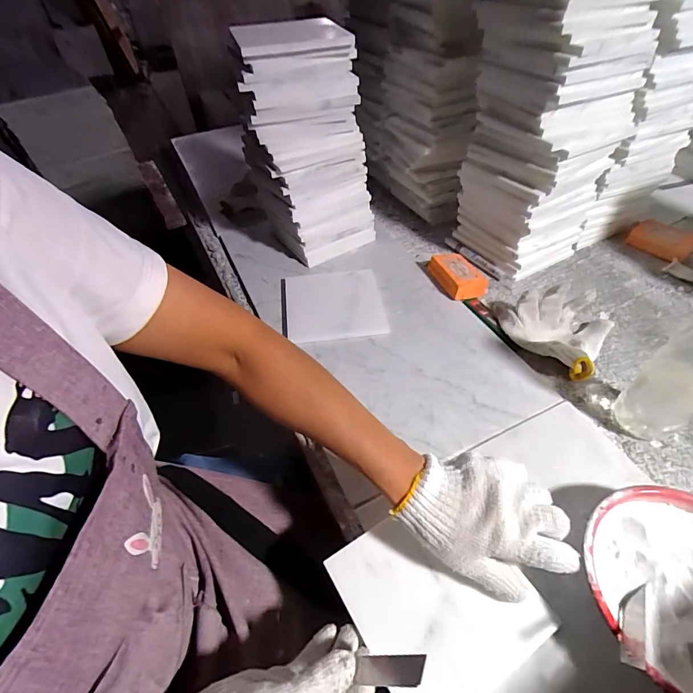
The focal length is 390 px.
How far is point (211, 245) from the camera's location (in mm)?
783

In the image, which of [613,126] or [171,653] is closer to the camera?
[171,653]

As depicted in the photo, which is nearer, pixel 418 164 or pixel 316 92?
pixel 316 92

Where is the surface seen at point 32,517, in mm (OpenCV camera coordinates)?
(-149, 82, 186)

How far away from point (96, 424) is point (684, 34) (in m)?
0.762

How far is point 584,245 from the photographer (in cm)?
74.0

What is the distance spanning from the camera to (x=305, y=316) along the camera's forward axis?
61.6 centimetres

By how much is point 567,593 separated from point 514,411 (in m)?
0.198

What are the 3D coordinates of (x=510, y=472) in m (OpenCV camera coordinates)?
(0.144, 0.111, 0.343)

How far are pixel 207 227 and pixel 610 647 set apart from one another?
0.876 m

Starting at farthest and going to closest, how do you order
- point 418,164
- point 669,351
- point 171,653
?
point 418,164
point 669,351
point 171,653

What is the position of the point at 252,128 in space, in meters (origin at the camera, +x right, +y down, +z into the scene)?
(-0.135, -0.313, 0.561)

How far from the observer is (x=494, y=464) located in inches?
13.55

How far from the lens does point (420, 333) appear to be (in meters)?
0.588

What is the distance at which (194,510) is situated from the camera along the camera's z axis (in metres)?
0.451

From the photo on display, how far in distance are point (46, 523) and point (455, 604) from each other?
32.4cm

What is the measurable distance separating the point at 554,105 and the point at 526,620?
56.8cm

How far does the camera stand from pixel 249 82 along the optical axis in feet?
1.693

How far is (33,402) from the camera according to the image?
0.194 metres

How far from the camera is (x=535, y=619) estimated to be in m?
0.339

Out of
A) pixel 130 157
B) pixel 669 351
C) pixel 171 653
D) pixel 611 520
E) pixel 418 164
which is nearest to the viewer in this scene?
pixel 171 653

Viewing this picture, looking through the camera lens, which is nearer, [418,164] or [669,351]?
[669,351]

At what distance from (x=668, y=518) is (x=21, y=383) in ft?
1.670
